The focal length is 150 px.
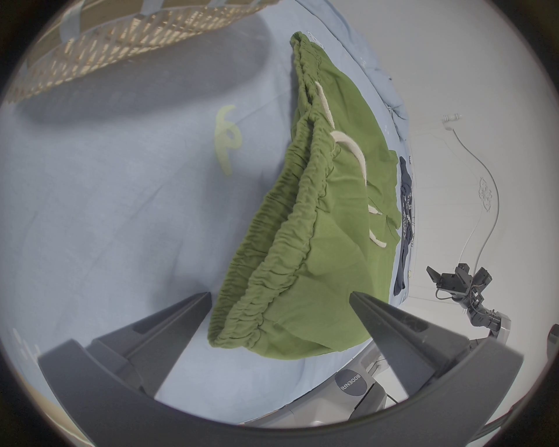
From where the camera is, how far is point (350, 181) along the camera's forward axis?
12.1 centimetres

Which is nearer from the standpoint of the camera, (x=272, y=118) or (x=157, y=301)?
(x=157, y=301)

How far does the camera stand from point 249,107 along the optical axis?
0.104m

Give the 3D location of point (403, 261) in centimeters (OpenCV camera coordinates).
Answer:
(50.5, 15.6, 49.6)

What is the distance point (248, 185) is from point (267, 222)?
0.032m

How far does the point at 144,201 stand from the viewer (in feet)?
0.216

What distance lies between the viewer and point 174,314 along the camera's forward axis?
5.4 centimetres

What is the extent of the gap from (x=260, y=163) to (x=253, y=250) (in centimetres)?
6.7

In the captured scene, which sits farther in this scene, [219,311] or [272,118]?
[272,118]

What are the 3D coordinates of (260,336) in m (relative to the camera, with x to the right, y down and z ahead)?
(-0.014, 0.083, 0.094)

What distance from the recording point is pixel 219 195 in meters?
0.094

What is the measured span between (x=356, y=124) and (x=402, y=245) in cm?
56.1

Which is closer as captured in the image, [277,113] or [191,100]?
[191,100]

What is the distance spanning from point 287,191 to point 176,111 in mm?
94

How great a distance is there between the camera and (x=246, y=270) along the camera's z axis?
9.1 centimetres

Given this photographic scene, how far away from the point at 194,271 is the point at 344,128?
206 millimetres

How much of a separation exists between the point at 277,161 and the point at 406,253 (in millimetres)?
782

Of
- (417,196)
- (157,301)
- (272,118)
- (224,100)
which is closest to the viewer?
(157,301)

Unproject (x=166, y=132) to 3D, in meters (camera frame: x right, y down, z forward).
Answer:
(-0.070, -0.056, 0.070)

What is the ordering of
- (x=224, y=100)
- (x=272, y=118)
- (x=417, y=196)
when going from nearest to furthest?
(x=224, y=100)
(x=272, y=118)
(x=417, y=196)

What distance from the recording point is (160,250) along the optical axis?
7.2cm

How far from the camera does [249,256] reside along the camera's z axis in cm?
9.3

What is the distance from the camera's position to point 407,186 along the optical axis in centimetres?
51.5
